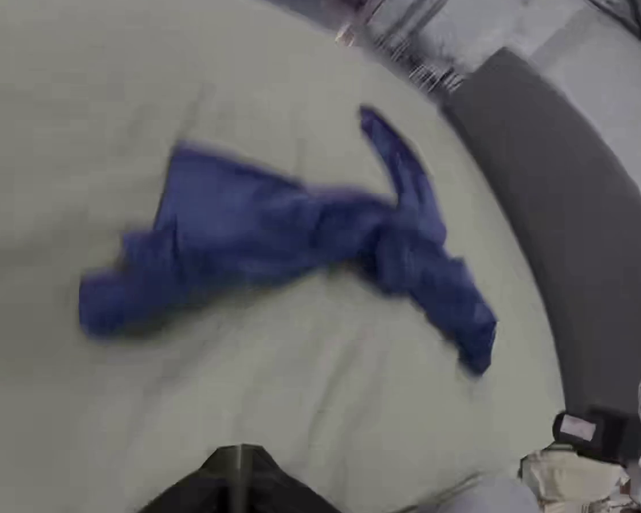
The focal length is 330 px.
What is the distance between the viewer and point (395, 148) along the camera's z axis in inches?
22.20

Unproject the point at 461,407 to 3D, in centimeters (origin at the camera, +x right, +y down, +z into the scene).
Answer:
(17.8, 16.9, 34.8)

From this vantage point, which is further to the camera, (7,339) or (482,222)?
(482,222)

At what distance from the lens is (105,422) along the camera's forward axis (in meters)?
0.134

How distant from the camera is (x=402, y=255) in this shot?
1.180 ft

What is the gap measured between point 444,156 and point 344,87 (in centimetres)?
32.9

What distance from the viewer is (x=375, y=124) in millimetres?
577

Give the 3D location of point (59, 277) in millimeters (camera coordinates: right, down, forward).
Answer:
(-158, 8, 155)

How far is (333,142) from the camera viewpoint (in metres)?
0.448

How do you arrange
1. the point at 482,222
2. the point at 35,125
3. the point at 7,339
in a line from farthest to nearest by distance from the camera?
the point at 482,222 → the point at 35,125 → the point at 7,339

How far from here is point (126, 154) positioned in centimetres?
23.2

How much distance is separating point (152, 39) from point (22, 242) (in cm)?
35.9

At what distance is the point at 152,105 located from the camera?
279 millimetres

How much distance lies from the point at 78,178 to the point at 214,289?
0.137 metres

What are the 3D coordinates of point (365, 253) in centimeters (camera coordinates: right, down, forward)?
(4.8, -0.4, 35.0)

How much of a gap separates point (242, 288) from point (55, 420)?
0.513 ft

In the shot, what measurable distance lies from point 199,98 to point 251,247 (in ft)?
0.677

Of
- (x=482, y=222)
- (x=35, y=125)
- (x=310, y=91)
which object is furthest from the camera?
(x=482, y=222)

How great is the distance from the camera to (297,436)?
20.4cm

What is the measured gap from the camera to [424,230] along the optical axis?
468 mm

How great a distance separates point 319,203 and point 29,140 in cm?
27.4

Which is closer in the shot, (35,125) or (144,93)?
(35,125)
